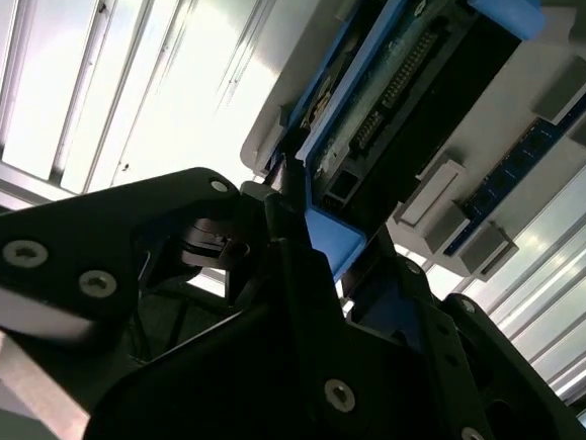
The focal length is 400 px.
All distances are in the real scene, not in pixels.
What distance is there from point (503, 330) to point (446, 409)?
33.1cm

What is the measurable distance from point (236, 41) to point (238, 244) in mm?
170

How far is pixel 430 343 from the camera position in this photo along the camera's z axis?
8.6 centimetres

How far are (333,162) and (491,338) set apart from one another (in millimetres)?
65

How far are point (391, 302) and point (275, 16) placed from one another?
188 mm

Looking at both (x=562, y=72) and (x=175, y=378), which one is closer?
(x=175, y=378)

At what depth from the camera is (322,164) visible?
0.425ft

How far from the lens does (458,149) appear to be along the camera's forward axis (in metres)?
0.261

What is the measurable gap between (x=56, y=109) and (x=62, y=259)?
0.234 meters

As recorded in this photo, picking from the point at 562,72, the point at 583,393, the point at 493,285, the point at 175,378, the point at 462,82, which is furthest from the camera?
the point at 583,393

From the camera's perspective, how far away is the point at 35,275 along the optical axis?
0.201 feet

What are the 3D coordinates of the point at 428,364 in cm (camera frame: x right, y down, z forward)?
(2.8, 2.9, 8.1)

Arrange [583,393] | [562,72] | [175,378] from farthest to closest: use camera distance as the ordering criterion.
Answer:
[583,393], [562,72], [175,378]

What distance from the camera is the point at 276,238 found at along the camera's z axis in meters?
0.097

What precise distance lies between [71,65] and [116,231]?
0.217m

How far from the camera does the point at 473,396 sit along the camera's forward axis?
7.7 cm

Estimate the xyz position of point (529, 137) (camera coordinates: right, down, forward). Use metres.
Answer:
(0.149, -0.052, 0.250)

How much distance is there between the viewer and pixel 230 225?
10.8 centimetres

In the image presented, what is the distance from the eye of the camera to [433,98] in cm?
10.0

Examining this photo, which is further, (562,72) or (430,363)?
(562,72)

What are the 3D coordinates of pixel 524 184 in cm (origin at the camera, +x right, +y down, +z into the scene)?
(16.1, -2.5, 27.5)

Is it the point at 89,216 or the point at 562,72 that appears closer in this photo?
the point at 89,216

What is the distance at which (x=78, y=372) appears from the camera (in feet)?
0.198
